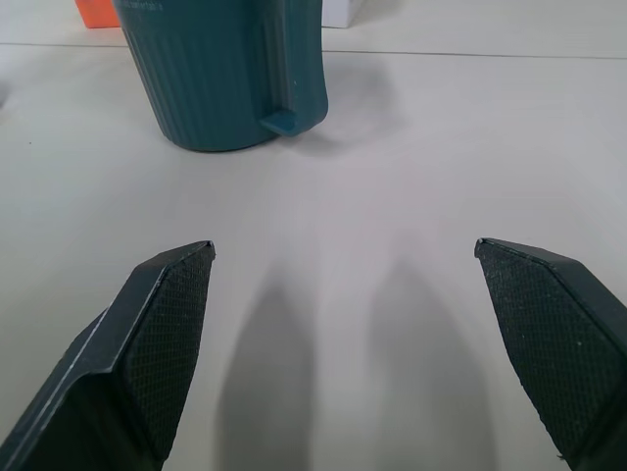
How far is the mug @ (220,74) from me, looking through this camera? ~166 millimeters
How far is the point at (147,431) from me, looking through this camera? ~62 millimeters
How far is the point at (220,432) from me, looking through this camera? ~101 millimeters
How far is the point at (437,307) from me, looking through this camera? ~124 millimeters
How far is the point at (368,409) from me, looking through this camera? ~104 millimeters
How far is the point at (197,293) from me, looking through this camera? ~88 millimeters
